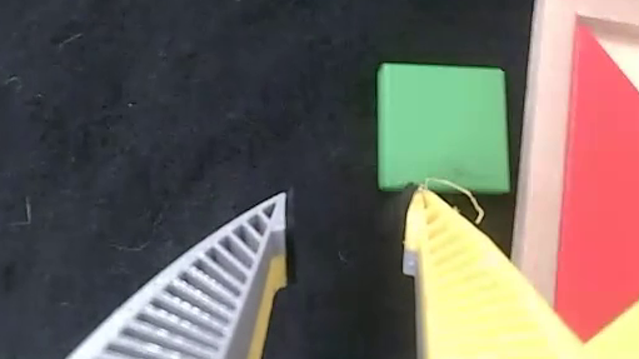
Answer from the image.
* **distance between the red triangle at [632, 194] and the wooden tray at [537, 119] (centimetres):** 3.2
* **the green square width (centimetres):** 3.5
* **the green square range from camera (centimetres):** 15.5
